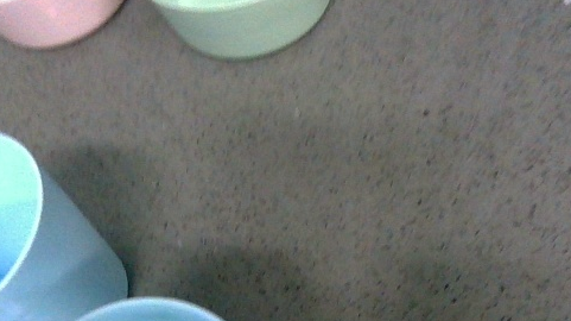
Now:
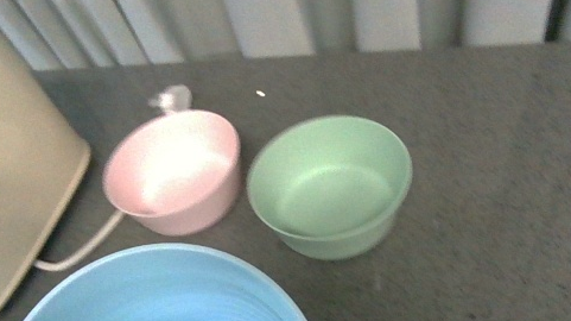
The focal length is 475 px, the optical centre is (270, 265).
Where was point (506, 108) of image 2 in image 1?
out of view
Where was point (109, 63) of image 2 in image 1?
out of view
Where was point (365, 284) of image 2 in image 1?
[290, 86]
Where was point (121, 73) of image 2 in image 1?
out of view
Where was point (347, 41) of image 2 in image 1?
out of view
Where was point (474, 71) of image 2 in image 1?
out of view
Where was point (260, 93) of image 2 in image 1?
out of view
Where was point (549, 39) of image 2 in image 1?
out of view
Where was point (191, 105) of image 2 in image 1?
out of view
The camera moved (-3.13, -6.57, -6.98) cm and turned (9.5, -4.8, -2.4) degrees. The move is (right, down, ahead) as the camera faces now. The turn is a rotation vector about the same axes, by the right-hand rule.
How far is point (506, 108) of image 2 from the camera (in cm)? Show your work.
Same point in image 1: out of view, so can't triangulate
Estimated depth ≈ 39.3 cm
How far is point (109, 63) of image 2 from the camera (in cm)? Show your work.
Same point in image 1: out of view, so can't triangulate
Estimated depth ≈ 58.5 cm
